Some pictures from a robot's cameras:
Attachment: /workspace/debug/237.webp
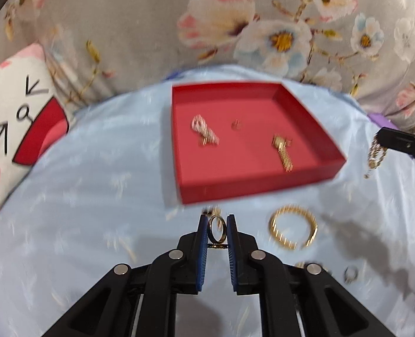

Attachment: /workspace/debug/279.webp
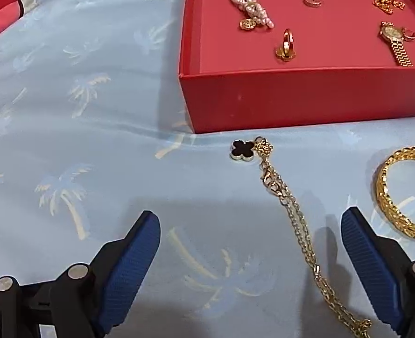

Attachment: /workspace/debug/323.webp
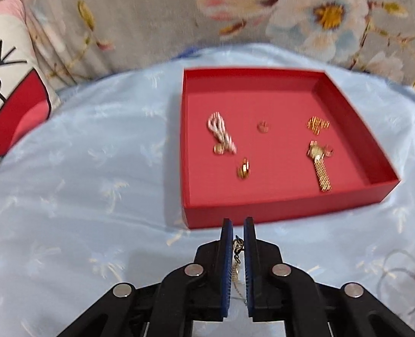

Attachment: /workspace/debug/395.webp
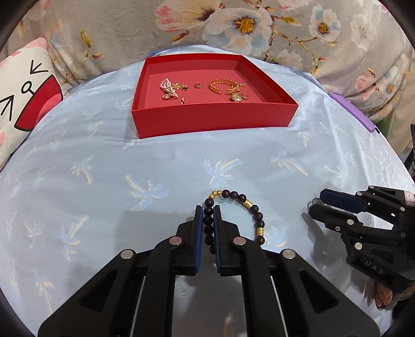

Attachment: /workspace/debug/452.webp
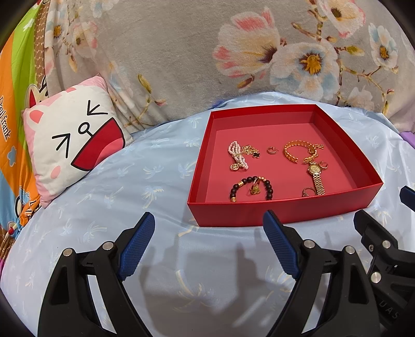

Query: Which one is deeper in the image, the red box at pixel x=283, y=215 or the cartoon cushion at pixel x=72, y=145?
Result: cartoon cushion
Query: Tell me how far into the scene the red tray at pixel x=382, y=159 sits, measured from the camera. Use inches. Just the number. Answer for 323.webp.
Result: 9.0
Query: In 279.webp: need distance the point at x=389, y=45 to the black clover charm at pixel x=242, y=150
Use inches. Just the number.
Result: 6.5
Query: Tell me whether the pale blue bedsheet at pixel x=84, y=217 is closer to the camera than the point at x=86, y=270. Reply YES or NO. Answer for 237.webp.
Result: NO
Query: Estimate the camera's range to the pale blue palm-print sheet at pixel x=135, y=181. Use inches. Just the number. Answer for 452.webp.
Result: 11.3
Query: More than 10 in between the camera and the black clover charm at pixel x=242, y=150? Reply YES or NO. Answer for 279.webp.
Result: NO
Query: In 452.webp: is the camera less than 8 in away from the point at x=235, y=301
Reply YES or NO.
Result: YES
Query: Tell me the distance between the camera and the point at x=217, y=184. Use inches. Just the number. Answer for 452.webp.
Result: 9.1
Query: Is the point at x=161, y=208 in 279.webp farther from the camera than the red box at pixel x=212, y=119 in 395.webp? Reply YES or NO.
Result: NO
